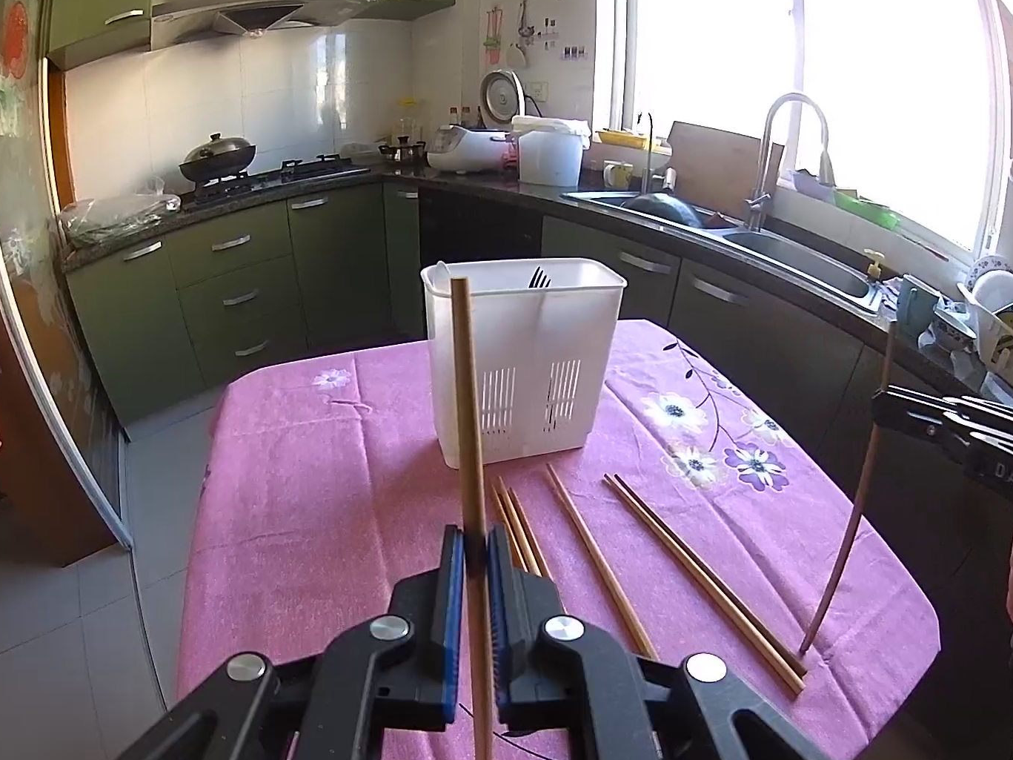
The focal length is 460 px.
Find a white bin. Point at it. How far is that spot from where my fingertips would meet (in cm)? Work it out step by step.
Where the fingertips would meet: at (471, 548), depth ≈ 13.1 cm
White bin: at (523, 359), depth ≈ 32.5 cm
Forward = object depth - fingertip depth = 32.5 - 13.1 = 19.4 cm
Right of the fingertips ≈ 3.7 cm
Down from the fingertips ≈ -8.5 cm
Distance = √(forward² + right² + down²) = √(19.4² + 3.7² + (-8.5)²) = 21.5 cm
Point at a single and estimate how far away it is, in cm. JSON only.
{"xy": [596, 555], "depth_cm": 30.9}
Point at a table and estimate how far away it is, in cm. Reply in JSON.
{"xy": [299, 537], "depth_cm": 32.2}
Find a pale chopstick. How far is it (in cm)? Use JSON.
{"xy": [470, 418], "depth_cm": 12.9}
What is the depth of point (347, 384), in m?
0.487
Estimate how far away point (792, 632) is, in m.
0.245
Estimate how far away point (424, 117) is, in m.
1.871
